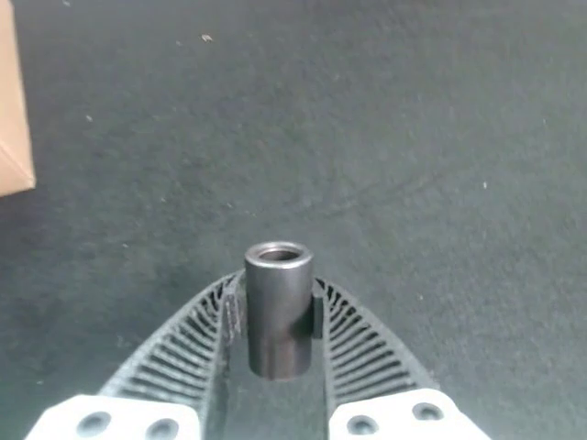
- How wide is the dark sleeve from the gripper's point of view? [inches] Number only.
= 0.8
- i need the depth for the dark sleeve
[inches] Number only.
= 4.5
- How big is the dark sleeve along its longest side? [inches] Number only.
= 1.6
